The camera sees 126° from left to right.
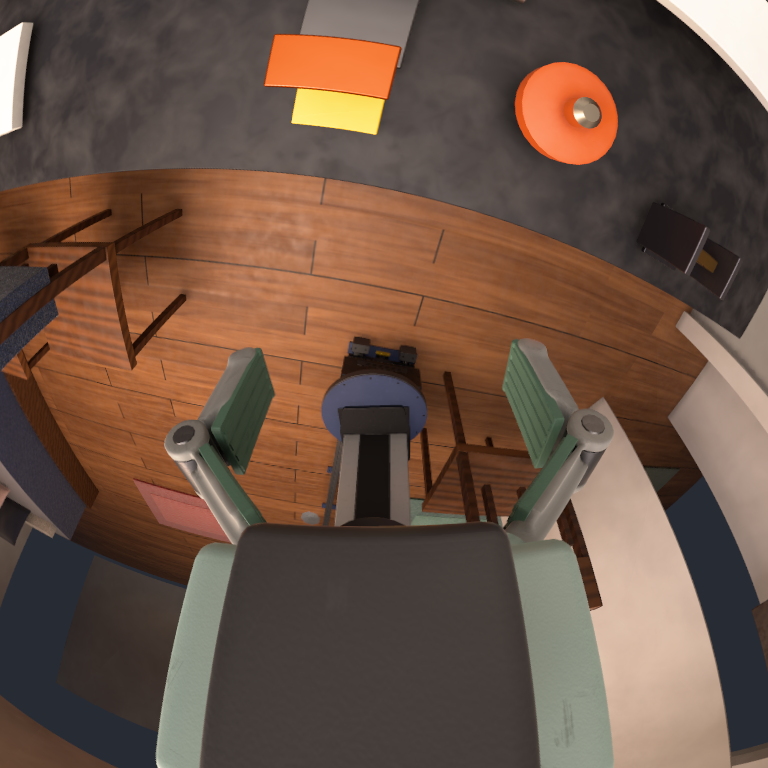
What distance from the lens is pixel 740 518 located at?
1.048 meters

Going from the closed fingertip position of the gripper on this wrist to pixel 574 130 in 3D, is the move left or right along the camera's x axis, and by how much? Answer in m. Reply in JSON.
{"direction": "right", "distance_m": 0.162}

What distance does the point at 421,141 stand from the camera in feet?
0.917

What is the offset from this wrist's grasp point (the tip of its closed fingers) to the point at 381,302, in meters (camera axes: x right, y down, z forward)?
(-0.011, -0.314, 1.210)

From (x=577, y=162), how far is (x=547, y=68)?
0.295ft

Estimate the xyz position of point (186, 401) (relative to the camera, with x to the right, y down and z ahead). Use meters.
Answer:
(-1.086, 0.096, 1.702)

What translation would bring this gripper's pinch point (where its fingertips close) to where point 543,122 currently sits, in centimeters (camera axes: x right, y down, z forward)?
(13.2, -21.1, 7.5)

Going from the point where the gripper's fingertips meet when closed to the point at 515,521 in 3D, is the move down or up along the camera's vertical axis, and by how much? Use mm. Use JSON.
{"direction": "down", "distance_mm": 41}

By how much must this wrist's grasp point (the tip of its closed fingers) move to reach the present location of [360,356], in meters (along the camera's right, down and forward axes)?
(-0.100, -0.109, 1.326)

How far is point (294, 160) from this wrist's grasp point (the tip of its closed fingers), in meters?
0.280

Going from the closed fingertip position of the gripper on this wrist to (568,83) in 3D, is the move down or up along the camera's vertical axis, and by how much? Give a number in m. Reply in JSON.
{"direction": "up", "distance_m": 0.244}

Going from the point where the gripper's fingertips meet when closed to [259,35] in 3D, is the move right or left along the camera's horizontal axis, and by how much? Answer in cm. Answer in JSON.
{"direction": "left", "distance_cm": 12.1}

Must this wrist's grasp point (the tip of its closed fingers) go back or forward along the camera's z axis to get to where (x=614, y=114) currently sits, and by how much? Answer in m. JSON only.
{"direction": "forward", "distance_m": 0.057}

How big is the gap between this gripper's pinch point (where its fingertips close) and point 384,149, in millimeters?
267

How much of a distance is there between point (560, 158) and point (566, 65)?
90 mm

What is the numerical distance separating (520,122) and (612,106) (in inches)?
3.64

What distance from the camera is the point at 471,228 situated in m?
1.144

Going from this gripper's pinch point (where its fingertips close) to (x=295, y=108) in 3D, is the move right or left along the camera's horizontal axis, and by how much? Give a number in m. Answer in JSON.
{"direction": "left", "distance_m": 0.086}

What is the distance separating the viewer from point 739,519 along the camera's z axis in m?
1.053

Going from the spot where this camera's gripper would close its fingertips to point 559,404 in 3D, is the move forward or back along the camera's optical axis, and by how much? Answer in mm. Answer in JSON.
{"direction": "back", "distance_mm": 38}
